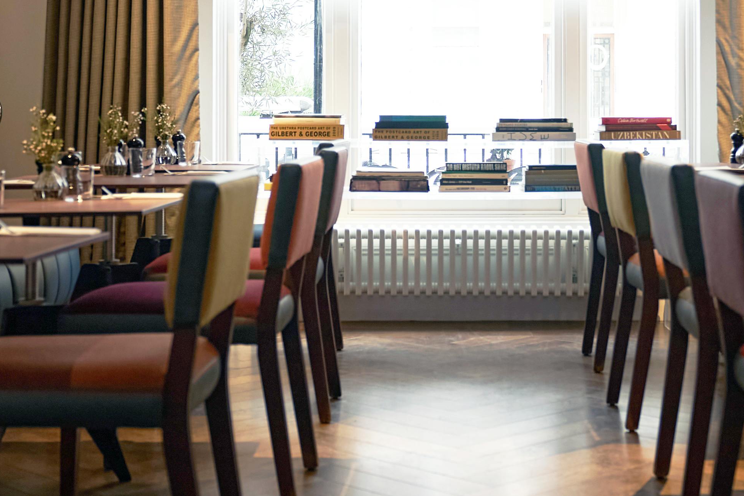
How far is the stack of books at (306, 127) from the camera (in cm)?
530.1
